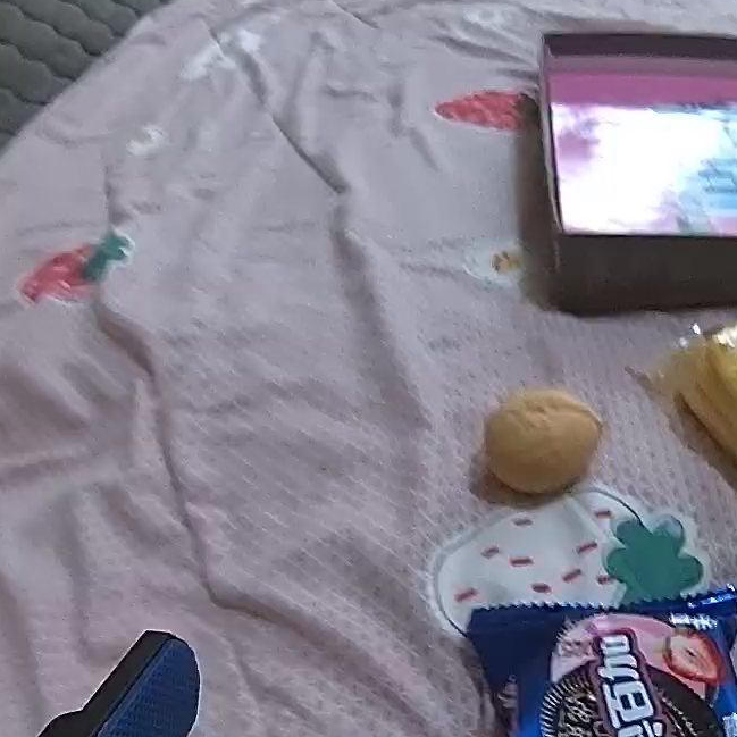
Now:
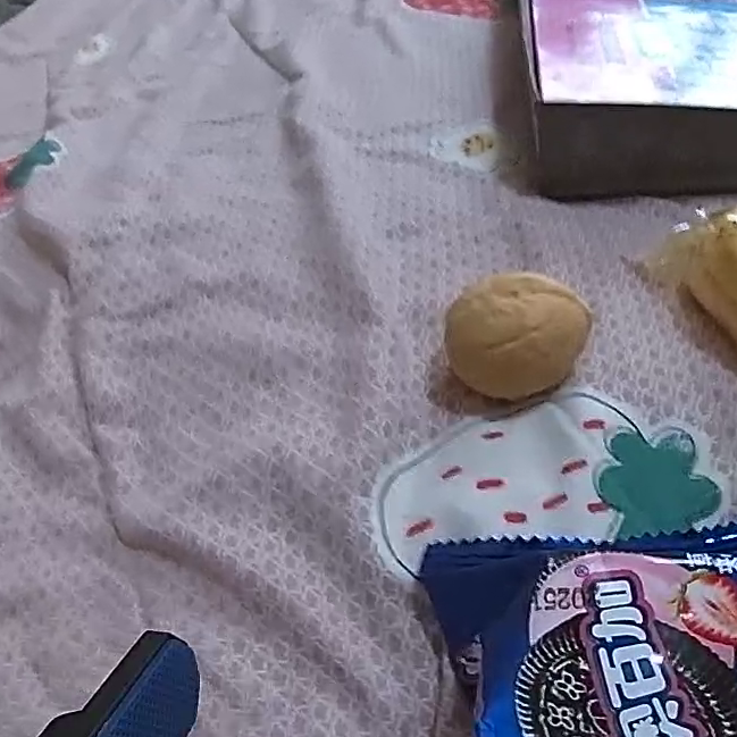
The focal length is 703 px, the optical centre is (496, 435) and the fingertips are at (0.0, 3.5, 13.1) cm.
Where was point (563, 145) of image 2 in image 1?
[581, 269]
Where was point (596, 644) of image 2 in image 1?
[602, 682]
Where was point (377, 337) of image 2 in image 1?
[428, 440]
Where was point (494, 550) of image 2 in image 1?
[525, 613]
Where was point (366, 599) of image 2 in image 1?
[424, 650]
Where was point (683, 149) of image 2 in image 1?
[683, 270]
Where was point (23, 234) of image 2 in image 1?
[103, 326]
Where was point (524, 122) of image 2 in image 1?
[545, 241]
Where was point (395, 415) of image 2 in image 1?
[444, 504]
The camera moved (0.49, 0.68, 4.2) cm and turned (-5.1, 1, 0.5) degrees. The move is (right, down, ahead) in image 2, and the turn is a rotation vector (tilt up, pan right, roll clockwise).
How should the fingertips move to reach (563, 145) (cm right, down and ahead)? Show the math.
Same point in image 1: (581, 269)
Lens distortion: too large to triangulate
Depth ≈ 21.2 cm
Right of the camera ≈ 2.2 cm
Down from the camera ≈ -9.3 cm
Offset = (right, down, depth) − fingertips = (2.2, -9.3, 21.2) − (0.0, 3.5, 13.1) = (2.2, -12.8, 8.1) cm
Between the fingers? no
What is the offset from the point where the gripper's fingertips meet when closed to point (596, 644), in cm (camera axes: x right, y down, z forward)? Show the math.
Same point in image 1: (602, 682)
Lens distortion: too large to triangulate
Depth ≈ 11.2 cm
Right of the camera ≈ 1.7 cm
Down from the camera ≈ 3.5 cm
Offset = (right, down, depth) − fingertips = (1.7, 3.5, 11.2) − (0.0, 3.5, 13.1) = (1.7, 0.0, -1.9) cm
Between the fingers? yes
